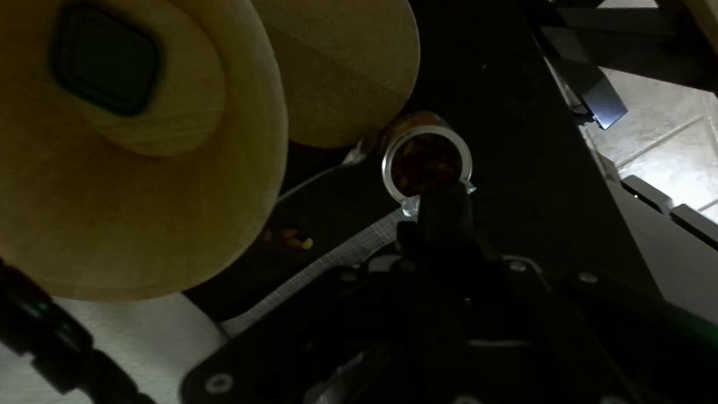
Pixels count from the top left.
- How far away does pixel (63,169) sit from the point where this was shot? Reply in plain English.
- The camera is 396mm from pixel (63,169).
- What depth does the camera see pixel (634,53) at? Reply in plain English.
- Estimated at 658mm.
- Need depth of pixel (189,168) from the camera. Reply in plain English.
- Around 425mm.
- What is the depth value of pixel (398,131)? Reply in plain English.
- About 392mm.
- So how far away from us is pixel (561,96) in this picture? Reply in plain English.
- 430mm from the camera.
